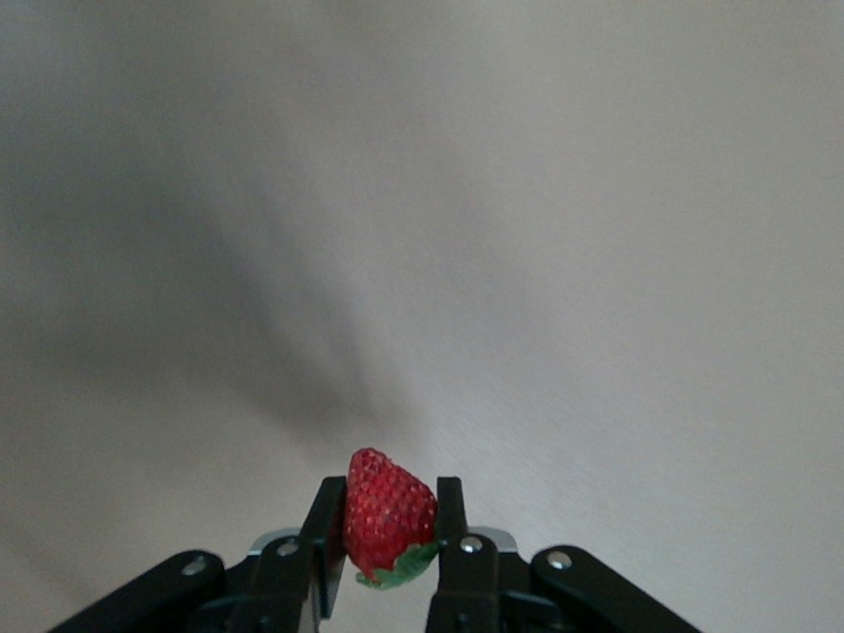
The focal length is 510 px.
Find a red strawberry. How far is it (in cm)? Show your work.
Pixel: (388, 518)
Opposite edges: (391, 459), (391, 587)
Apparent span = 587 - 459 = 128 px
Real span ≈ 3.5 cm
Distance from the camera = focal length · real span / apparent span = 510 · 3.5 / 128 = 13.9 cm
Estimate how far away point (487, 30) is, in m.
0.239
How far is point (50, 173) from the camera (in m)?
0.209
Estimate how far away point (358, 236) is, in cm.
22.4
